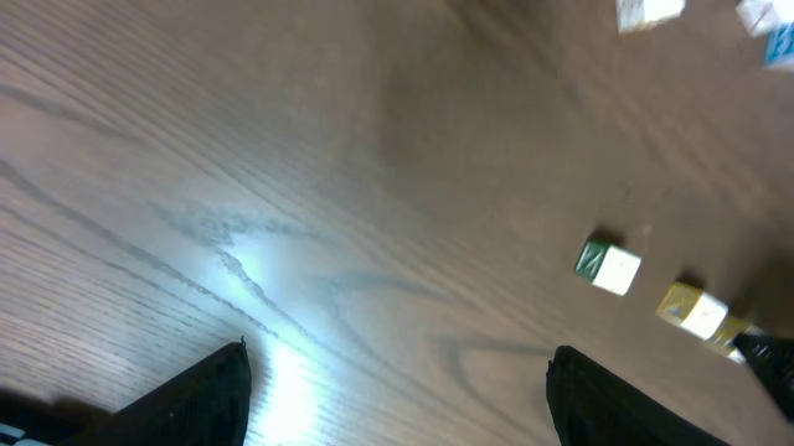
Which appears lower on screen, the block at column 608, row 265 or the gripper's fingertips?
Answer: the gripper's fingertips
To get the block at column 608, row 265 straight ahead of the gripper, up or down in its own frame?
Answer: down
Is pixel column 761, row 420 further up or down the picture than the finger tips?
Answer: down
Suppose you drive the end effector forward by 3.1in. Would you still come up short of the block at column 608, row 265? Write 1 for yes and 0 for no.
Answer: 1
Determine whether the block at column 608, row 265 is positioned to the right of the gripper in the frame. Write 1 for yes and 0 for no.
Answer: 1
